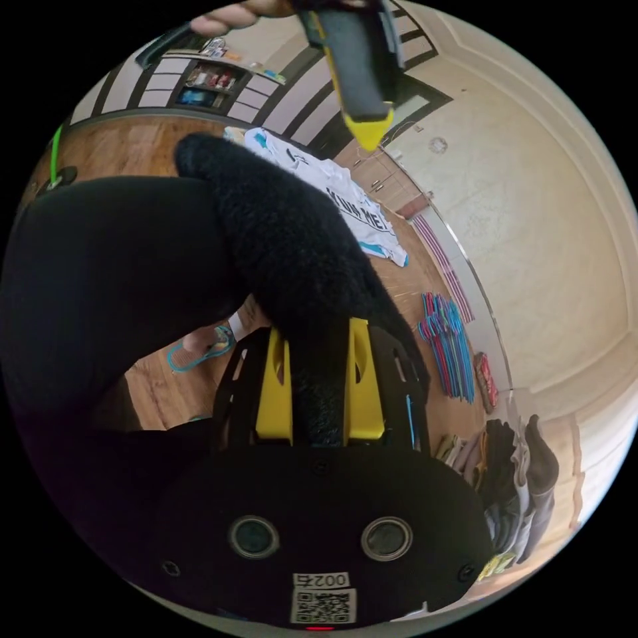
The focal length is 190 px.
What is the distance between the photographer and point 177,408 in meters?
0.492

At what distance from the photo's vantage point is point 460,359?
51.5 cm

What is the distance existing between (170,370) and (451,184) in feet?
8.746

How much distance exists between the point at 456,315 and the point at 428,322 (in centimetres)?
9.6

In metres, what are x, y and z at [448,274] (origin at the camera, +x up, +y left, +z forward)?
(0.506, -1.333, 1.648)

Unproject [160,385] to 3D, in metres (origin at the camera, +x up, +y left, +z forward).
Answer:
(-0.219, 0.563, 0.486)

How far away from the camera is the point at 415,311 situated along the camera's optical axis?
62.6 cm

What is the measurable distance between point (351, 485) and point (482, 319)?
7.325ft

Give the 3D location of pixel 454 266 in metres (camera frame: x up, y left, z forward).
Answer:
(0.584, -1.400, 1.614)

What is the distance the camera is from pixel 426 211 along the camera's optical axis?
164.1cm

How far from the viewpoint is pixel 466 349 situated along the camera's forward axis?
0.516m

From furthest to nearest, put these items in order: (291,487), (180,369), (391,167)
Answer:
(391,167) → (180,369) → (291,487)

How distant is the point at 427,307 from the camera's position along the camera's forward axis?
72.4 cm

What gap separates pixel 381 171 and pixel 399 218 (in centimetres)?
62.9

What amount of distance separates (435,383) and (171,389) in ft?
3.015

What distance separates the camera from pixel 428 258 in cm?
158.3

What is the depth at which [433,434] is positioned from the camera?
422 millimetres

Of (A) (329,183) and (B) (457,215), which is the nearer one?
(A) (329,183)

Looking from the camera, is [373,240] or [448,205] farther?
[448,205]

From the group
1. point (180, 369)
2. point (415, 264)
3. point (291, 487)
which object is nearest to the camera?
point (291, 487)

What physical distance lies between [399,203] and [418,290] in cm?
125.6

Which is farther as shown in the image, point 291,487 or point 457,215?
point 457,215

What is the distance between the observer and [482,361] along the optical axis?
4.568 ft
